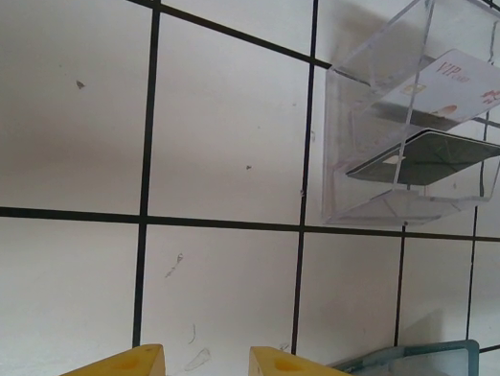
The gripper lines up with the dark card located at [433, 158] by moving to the right.
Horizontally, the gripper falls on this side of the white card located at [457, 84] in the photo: left
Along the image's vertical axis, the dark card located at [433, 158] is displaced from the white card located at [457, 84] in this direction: down.
